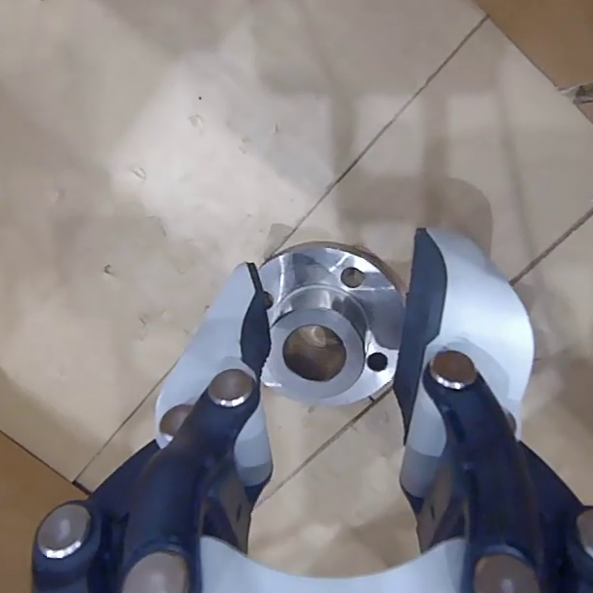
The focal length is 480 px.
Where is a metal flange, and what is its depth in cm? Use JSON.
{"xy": [318, 343], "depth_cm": 14.8}
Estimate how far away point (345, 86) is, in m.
0.137
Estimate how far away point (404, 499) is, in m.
0.179
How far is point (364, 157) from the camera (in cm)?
14.3
